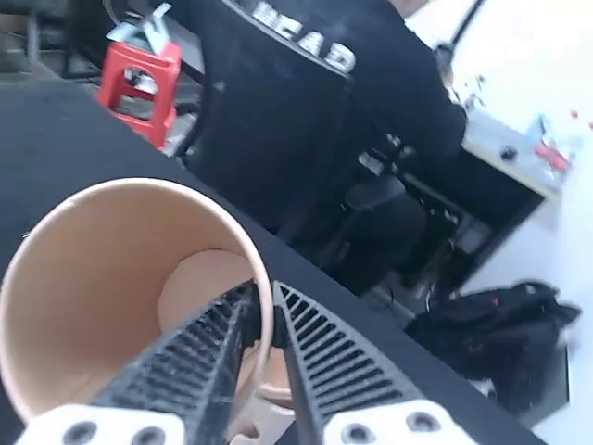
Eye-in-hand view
depth from camera for the point at [516, 219]
Give it in centimetres. Round it. Tell me briefly.

Roughly 154 centimetres.

Report the depth value at the point at [84, 120]. Give it in centimetres. Round it. Tell me briefly.

Depth: 64 centimetres.

Which one is less deep in the scene, the point at [263, 172] or the point at [183, 339]? Answer in a sentence.

It's the point at [183, 339].

